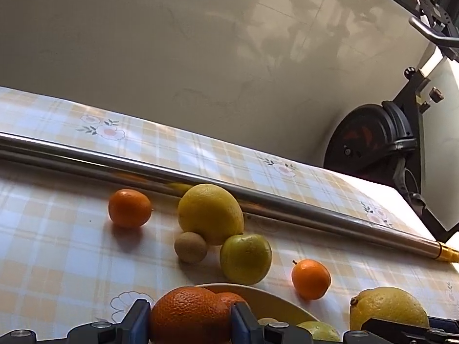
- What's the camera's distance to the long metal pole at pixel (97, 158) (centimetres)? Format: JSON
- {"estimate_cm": 35.9}
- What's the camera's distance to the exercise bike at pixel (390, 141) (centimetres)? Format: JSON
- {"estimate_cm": 116.8}
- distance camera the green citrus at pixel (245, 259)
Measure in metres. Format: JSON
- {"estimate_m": 0.305}
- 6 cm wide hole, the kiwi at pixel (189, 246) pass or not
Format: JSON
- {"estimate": true}
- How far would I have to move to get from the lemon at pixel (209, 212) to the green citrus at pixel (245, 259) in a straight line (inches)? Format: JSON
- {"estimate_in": 2.1}
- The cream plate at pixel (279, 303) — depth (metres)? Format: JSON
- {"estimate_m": 0.289}
